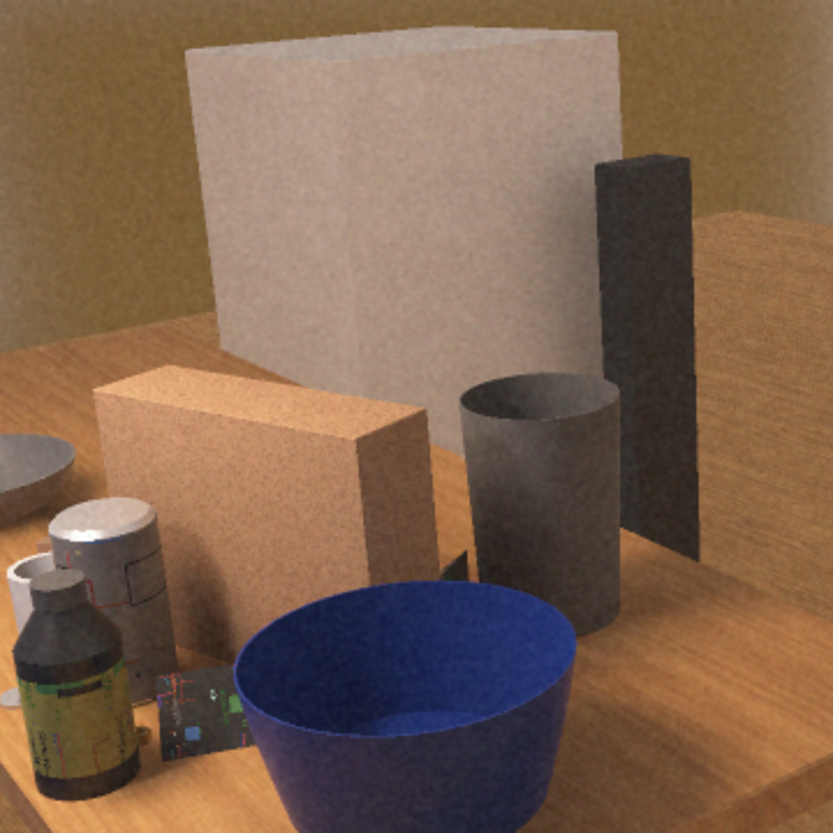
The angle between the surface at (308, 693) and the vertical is 14°.
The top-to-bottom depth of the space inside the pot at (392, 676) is 7.8 cm.
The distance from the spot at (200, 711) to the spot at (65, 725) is 10.1 cm.
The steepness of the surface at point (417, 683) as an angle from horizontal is 75°.
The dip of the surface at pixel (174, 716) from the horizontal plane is 19°.
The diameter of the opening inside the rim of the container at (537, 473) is 10.6 cm.
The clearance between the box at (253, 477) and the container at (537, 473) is 5.2 cm.
